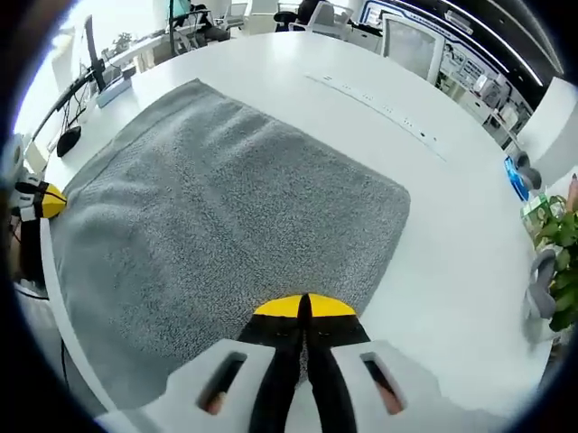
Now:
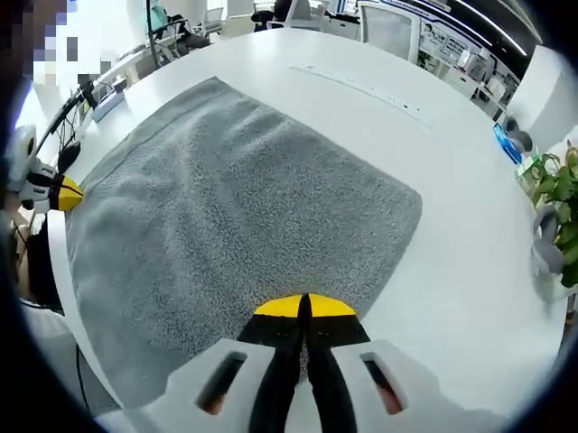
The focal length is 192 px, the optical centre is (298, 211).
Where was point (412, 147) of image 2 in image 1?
[424, 182]
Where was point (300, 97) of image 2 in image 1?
[313, 113]
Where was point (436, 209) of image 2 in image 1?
[440, 254]
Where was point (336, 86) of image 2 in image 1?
[352, 103]
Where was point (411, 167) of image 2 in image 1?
[421, 206]
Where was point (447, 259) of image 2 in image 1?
[442, 307]
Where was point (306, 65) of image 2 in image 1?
[323, 75]
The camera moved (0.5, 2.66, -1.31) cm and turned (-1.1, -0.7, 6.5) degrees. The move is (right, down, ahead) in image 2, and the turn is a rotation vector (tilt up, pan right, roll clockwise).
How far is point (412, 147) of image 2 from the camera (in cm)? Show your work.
Same point in image 1: (424, 182)
Lens distortion: too large to triangulate
Depth ≈ 20.7 cm
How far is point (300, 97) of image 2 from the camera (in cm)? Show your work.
Same point in image 1: (313, 113)
Lens distortion: too large to triangulate
Depth ≈ 23.5 cm
